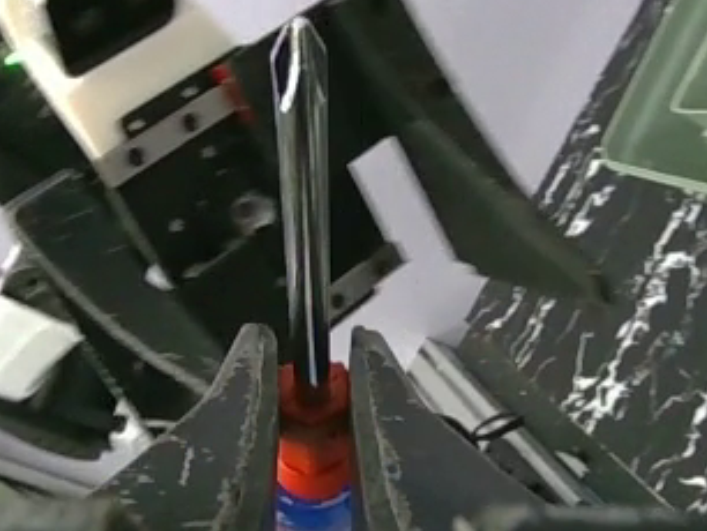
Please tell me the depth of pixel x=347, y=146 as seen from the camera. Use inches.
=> 11.6 inches.
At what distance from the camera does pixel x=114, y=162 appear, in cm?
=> 26.8 centimeters.
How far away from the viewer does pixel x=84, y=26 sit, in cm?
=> 24.8 centimeters.
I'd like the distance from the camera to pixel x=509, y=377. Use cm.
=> 84.4 centimeters.
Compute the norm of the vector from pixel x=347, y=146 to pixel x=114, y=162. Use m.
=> 0.075 meters.
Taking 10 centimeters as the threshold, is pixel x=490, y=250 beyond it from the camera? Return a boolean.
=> True
